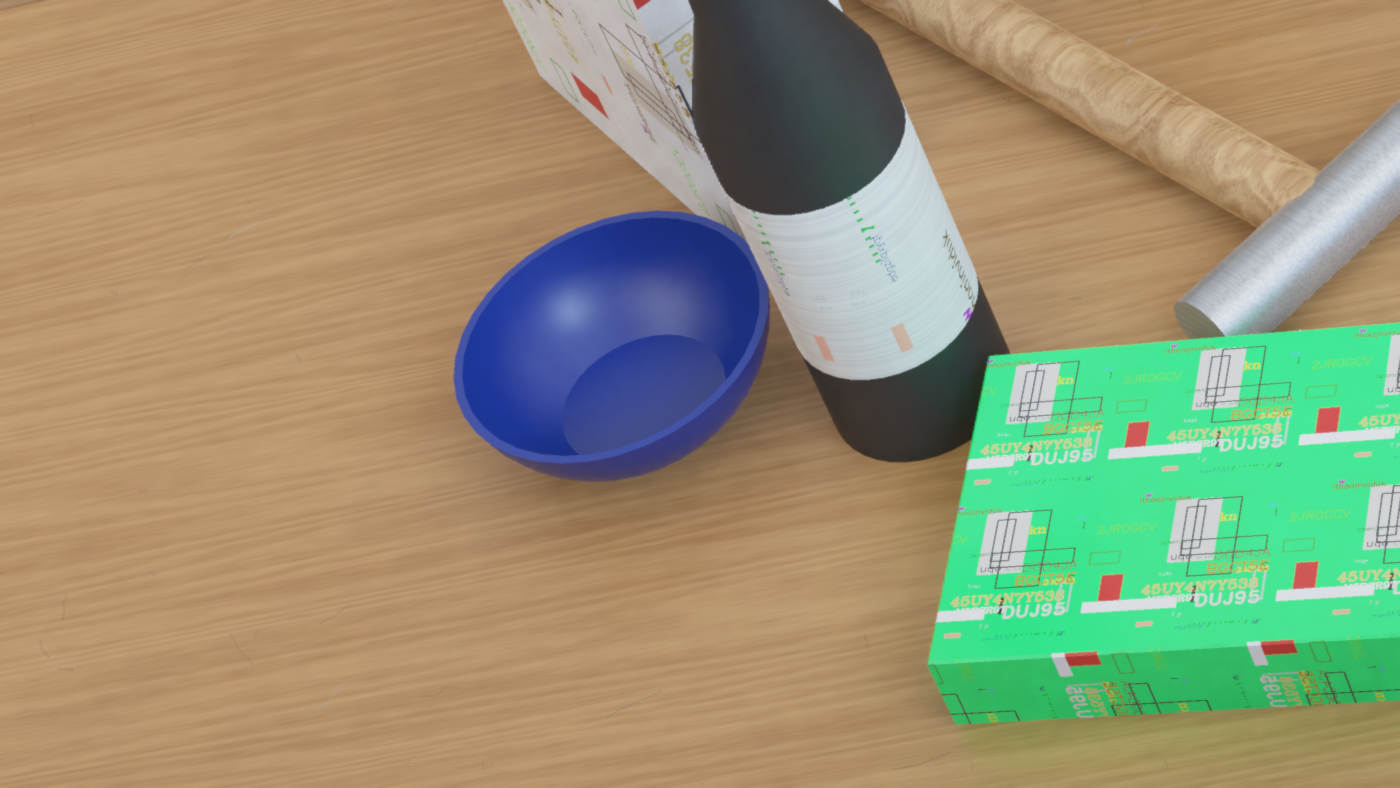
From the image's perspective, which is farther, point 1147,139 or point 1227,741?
point 1147,139

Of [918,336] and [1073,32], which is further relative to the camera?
[1073,32]

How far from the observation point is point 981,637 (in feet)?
4.978

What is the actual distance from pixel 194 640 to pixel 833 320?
24.8 cm

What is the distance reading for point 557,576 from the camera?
1.635m

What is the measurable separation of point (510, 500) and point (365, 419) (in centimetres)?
7.4

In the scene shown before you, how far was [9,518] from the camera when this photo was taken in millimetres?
1737

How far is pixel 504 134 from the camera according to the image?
70.21 inches

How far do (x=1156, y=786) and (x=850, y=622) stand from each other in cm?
12.7

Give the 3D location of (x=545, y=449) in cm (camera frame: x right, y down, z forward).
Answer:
(-5.0, 1.8, 165.9)

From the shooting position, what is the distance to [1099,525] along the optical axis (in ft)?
5.023

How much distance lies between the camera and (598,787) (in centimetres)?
157.0

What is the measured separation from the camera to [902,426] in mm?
1604

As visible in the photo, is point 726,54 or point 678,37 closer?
point 726,54

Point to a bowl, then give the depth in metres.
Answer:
[615, 346], 1.689 metres

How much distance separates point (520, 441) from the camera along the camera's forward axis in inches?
65.22

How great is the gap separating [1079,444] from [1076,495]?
2.0 centimetres

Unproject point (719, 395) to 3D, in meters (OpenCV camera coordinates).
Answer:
(0.006, 0.000, 1.612)
